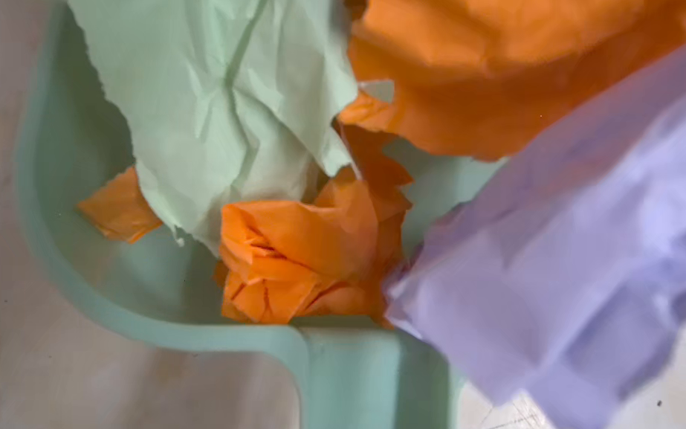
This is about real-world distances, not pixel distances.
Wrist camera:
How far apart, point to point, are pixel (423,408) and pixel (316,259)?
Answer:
3 cm.
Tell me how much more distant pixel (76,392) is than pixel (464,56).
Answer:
10 cm.
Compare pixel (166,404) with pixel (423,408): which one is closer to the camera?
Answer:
Pixel (423,408).
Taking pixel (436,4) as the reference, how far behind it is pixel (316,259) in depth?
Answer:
3 cm.
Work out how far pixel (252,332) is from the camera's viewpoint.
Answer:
9 cm.
